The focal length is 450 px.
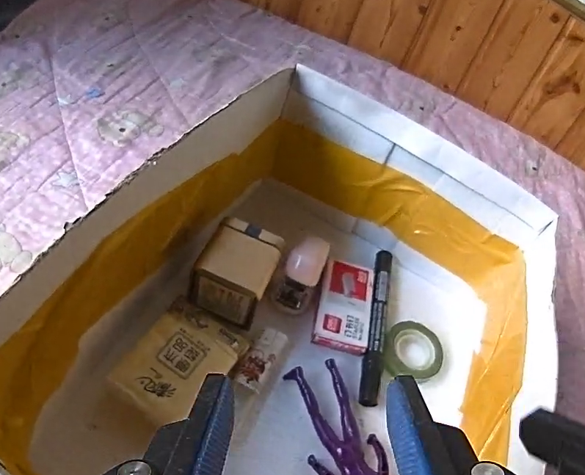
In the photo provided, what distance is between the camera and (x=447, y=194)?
1.034ft

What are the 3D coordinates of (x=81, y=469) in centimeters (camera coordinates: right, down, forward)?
(-12.0, 12.8, 21.1)

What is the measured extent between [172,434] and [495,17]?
0.65 metres

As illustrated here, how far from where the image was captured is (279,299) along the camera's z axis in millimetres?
314

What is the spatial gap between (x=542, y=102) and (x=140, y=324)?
0.61 metres

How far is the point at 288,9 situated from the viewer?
0.65 meters

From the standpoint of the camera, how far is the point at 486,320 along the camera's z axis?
0.33m

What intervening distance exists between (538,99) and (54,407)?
684 mm

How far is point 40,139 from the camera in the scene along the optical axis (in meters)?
0.37

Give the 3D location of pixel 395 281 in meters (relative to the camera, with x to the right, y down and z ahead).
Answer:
(0.083, 0.035, 0.359)

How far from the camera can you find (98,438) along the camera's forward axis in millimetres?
226

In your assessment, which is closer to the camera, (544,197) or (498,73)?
(544,197)

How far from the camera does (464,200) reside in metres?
0.31

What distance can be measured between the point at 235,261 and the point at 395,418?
18.4 cm

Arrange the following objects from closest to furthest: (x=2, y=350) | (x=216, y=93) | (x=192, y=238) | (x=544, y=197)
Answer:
(x=2, y=350)
(x=192, y=238)
(x=216, y=93)
(x=544, y=197)

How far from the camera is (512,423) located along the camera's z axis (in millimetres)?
204

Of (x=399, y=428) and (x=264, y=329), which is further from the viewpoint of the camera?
(x=264, y=329)

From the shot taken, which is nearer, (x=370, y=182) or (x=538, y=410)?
(x=538, y=410)

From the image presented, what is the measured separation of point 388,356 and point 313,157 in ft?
0.53

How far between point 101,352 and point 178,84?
32.7 centimetres

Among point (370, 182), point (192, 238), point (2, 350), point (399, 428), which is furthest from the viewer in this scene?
point (370, 182)

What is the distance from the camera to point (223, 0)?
2.128 ft

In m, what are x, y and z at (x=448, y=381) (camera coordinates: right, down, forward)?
(0.115, 0.105, 0.308)
